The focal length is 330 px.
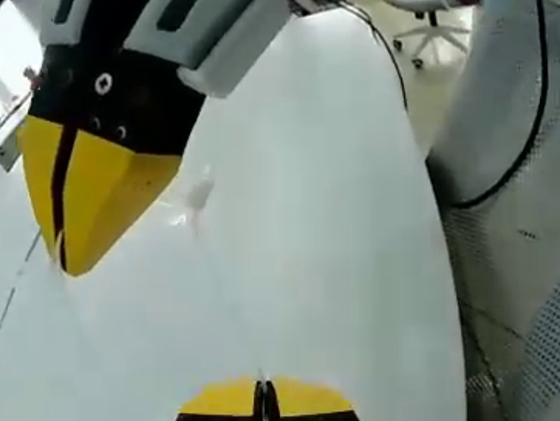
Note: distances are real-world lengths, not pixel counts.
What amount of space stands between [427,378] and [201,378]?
156mm

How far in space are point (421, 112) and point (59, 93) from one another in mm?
1602

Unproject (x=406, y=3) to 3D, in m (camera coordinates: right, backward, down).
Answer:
(0.694, -1.406, -1.113)

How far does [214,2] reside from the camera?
0.060m

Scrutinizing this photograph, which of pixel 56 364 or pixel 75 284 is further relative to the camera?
pixel 75 284

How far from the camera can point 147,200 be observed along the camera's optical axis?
8.2 cm

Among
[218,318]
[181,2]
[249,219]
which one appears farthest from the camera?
[249,219]

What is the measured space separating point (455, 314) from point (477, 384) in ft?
0.169

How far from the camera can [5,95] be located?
389.5 cm

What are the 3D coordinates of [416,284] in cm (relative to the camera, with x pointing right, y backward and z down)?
(9.4, -20.5, 4.9)

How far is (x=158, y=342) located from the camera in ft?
0.797

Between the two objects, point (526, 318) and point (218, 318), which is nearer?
point (526, 318)

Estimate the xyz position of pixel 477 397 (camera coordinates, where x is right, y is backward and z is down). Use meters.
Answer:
(0.130, -0.156, 0.116)

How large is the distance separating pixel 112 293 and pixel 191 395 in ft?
0.502

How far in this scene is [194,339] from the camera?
23.5 centimetres

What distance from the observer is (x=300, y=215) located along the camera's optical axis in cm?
28.0

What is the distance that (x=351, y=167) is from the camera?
295mm

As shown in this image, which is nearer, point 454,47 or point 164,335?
point 164,335

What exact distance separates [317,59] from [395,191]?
301 millimetres

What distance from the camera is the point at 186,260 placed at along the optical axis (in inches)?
11.51

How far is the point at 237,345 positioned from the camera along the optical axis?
0.221 m

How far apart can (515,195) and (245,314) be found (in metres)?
0.214

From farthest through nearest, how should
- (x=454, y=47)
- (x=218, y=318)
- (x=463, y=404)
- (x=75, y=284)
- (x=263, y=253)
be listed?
1. (x=454, y=47)
2. (x=75, y=284)
3. (x=263, y=253)
4. (x=218, y=318)
5. (x=463, y=404)
